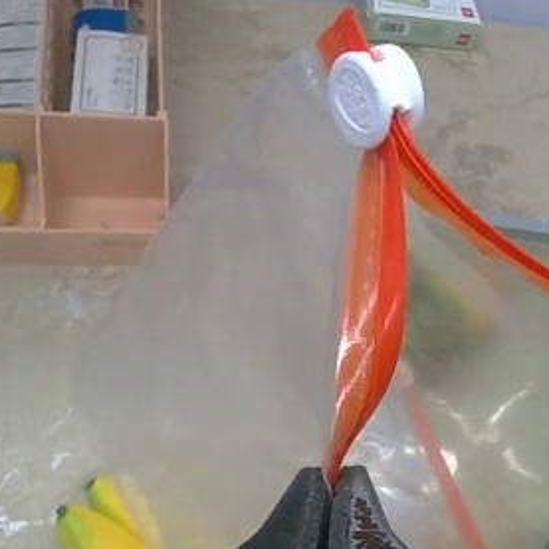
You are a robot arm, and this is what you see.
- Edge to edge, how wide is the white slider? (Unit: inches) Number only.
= 0.6
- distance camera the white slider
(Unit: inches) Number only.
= 4.8
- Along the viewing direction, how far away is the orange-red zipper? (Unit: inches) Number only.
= 5.0
